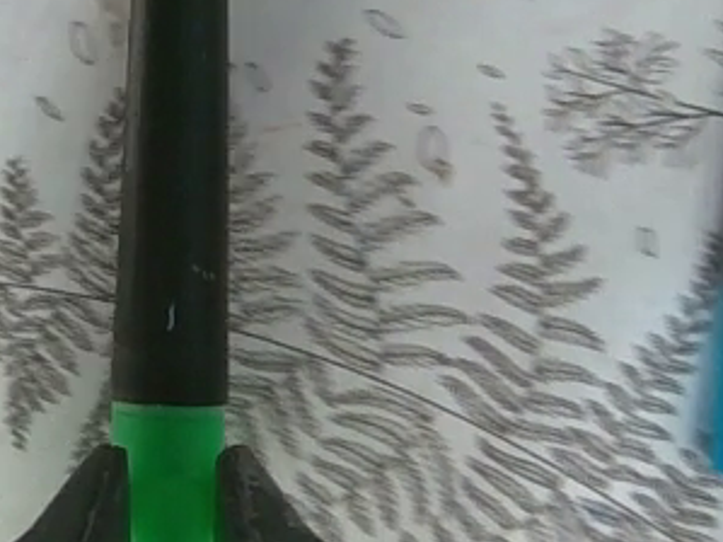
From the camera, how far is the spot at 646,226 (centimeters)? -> 19.0 centimeters.
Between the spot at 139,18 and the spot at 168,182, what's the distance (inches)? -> About 1.0 inches.
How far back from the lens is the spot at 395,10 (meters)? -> 0.180 meters from the camera.
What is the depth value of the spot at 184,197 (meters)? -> Its depth is about 0.150 meters.
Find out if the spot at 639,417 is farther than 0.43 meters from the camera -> No.
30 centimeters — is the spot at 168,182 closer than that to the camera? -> Yes.
